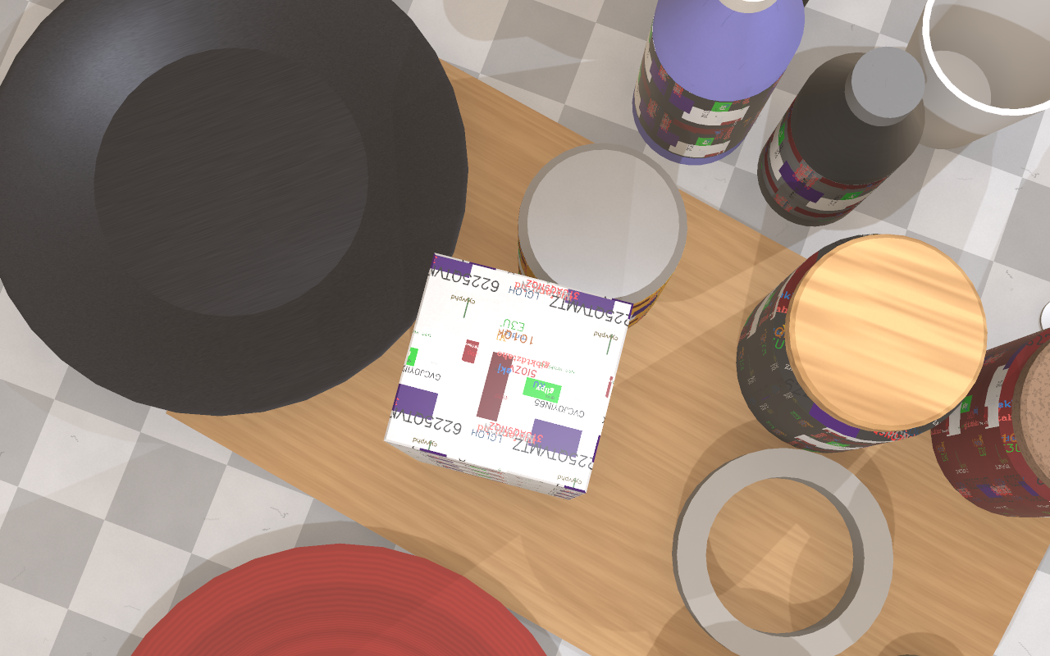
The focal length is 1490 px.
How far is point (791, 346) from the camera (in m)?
0.616
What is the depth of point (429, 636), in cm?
72.3
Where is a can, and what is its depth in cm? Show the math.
Position in the image: (603, 225)
Edges: (527, 187), (679, 262)
Span in pixels = sqrt((679 - 527)**2 + (262 - 187)**2) = 169 px
Actual span ~ 7.3 cm
Distance = focal length * actual span / span in pixels = 1490 * 7.3 / 169 = 64.4 cm
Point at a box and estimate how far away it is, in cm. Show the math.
Position in the image: (508, 377)
Edges: (407, 352), (608, 403)
Span in pixels = sqrt((608 - 407)**2 + (403 - 352)**2) = 207 px
Actual span ~ 7.6 cm
Distance = focal length * actual span / span in pixels = 1490 * 7.6 / 207 = 54.7 cm
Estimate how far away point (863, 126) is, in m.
0.625
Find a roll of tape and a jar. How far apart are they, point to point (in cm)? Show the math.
Roll of tape: pixel (858, 522), depth ~ 71.7 cm
Jar: pixel (862, 345), depth ~ 61.5 cm
Gap in the image plane ~ 8.9 cm
Depth gap = 71.7 - 61.5 = 10.2 cm
Total distance = sqrt(gap in the image plane**2 + depth gap**2) = sqrt(8.9**2 + 10.2**2) = 13.5 cm
